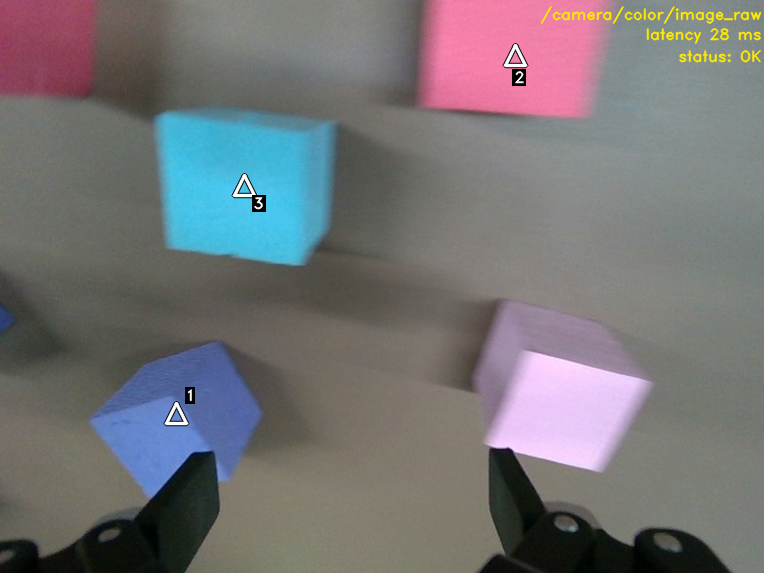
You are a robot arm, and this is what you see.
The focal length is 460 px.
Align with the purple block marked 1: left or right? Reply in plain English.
To center on the purple block marked 1, the arm must translate left.
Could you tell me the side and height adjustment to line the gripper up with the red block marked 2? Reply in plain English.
For a straight-on approach to the red block marked 2, shift the end effector 2.3 inches to the right and 5.7 inches up.
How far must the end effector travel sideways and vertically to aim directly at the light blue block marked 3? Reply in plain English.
To line the gripper up with the light blue block marked 3, it should move 1.9 inches to the left and 3.9 inches up.
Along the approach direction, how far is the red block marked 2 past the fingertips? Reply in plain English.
The fingertips would come level with the red block marked 2 after a forward move of 0.9 inches.
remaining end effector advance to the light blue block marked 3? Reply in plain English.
The gripper's remaining advance to be level with the light blue block marked 3 is 1.9 inches.
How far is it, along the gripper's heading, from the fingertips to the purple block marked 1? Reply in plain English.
Projected onto the approach axis, the distance from the fingertips to the purple block marked 1 comes to 3.6 inches.
